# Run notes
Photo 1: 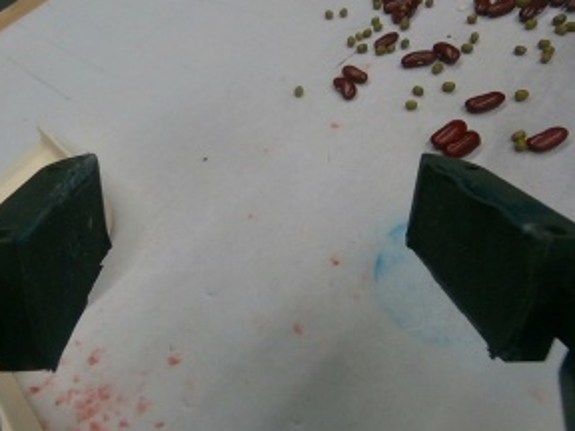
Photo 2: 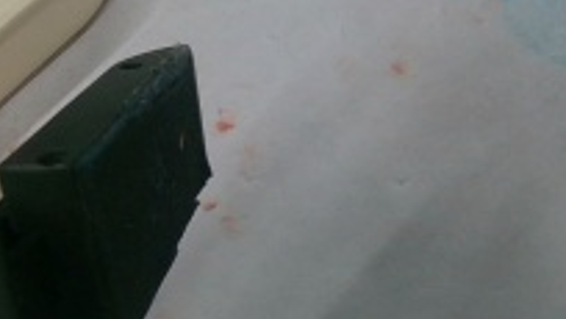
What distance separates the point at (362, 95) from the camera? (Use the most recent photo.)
Approx. 0.147 meters.

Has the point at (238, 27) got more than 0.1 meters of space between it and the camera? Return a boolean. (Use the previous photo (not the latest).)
True

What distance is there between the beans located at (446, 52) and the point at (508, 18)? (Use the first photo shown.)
Approx. 0.043 meters.

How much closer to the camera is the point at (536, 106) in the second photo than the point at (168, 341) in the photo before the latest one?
0.027 meters.

